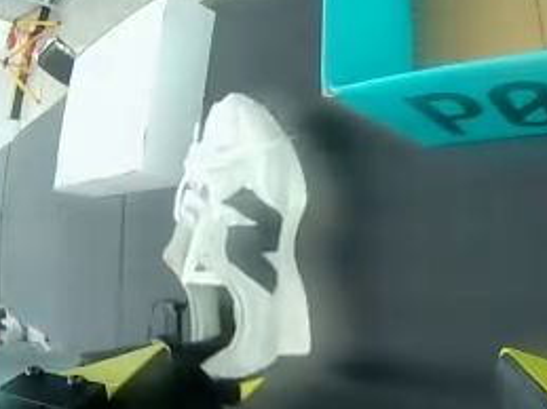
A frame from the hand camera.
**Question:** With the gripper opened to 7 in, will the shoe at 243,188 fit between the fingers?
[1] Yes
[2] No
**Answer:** 1

